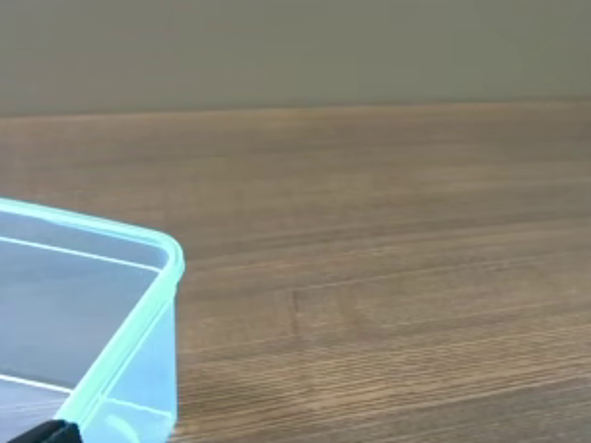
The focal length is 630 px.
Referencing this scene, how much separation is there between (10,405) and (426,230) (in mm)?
275

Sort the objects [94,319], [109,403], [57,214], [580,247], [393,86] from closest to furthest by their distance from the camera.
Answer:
[109,403]
[57,214]
[94,319]
[580,247]
[393,86]

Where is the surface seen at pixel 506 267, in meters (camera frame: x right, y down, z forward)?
(0.143, 0.031, 0.413)

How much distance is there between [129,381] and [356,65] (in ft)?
1.523

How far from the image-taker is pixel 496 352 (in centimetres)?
34.5

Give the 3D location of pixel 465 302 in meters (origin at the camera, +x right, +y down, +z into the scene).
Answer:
(0.106, 0.050, 0.382)

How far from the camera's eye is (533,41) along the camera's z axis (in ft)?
2.087

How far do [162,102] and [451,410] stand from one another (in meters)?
0.424

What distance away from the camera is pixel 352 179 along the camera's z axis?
513mm

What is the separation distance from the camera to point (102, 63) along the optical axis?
0.593 meters

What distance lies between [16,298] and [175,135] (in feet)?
0.971

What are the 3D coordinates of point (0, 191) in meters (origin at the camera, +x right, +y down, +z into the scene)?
(-0.209, -0.022, 0.491)

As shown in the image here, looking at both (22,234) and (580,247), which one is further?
(580,247)

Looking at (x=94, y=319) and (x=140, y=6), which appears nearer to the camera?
(x=94, y=319)

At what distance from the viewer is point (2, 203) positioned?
0.274 m

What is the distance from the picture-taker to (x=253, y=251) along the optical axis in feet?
1.405

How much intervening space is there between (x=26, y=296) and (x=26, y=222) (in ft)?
0.145

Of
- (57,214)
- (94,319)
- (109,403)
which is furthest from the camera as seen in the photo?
(94,319)

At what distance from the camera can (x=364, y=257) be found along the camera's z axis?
0.422 m

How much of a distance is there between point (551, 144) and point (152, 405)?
1.487ft

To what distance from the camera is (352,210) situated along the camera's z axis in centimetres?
47.2

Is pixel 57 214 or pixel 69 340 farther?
pixel 69 340

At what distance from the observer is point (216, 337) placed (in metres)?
0.360
